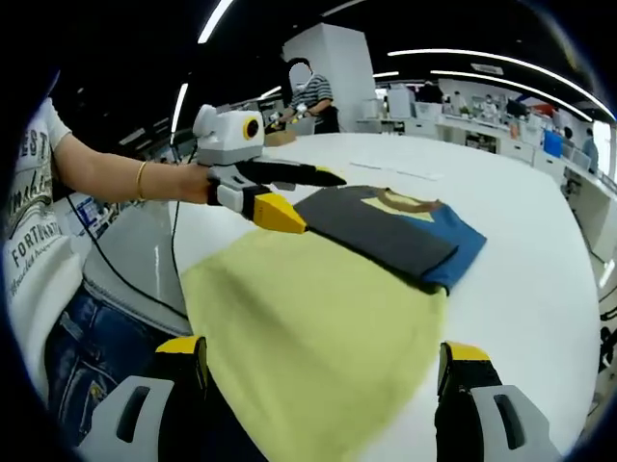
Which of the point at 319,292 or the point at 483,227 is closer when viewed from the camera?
the point at 319,292

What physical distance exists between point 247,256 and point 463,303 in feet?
1.038

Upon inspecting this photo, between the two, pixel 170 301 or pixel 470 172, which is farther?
pixel 470 172

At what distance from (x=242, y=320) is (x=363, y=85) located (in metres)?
3.538

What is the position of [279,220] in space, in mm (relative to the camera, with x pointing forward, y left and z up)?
(165, 33, 22)

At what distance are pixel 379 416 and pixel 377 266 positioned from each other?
0.589ft

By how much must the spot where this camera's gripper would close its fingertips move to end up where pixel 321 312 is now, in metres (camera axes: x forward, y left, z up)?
(0.089, 0.009, -0.015)

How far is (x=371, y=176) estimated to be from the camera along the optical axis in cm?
50.6

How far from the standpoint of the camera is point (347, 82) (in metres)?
2.228

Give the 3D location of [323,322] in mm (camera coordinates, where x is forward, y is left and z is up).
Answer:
(206, -4, -79)

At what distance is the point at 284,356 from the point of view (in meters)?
0.181

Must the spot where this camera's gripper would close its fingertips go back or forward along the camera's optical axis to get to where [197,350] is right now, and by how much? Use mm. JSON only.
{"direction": "back", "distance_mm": 50}

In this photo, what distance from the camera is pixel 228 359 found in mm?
183

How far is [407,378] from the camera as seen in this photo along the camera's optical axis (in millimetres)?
140

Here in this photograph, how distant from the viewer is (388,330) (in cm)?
18.3

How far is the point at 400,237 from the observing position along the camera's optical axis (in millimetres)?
284

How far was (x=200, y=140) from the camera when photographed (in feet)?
0.625

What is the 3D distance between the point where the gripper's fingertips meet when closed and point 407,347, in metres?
0.089

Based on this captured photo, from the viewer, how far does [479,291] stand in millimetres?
186

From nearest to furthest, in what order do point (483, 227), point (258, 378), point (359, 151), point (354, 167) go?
point (258, 378), point (483, 227), point (354, 167), point (359, 151)

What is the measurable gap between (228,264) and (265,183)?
15.3 cm

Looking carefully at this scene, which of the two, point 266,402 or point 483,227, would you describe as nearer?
point 266,402

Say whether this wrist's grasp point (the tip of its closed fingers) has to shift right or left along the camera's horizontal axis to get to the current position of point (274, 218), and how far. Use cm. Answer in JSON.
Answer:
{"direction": "left", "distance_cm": 4.9}

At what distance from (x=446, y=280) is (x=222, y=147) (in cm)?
28.8

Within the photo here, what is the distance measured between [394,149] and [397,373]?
0.807 metres

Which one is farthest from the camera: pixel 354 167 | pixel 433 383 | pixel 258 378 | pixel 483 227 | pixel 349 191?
pixel 354 167

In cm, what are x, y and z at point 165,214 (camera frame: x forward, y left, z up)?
(64.9, 62.3, 13.8)
